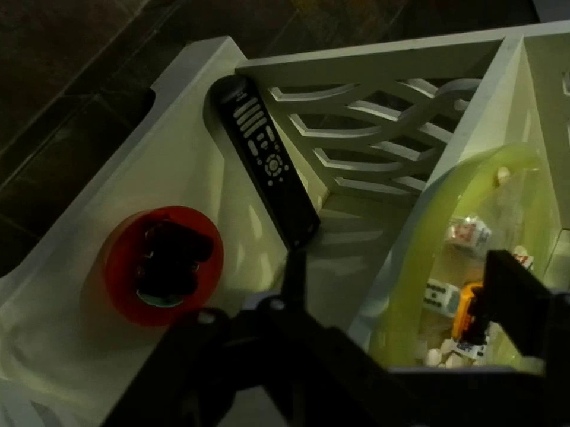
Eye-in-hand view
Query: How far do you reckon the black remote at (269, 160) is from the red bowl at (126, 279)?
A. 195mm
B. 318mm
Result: A.
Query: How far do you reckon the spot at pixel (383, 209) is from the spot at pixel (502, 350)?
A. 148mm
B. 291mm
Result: B.
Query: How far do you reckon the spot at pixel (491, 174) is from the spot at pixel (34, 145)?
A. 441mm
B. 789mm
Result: A.
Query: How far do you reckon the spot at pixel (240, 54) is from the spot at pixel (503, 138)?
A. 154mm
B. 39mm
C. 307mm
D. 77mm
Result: C.
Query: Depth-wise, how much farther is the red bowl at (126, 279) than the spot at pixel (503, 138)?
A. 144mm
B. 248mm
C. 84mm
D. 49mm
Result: A.
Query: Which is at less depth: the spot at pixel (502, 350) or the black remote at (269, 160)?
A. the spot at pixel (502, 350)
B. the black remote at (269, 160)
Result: A.
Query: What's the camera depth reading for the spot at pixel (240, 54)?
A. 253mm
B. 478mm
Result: B.
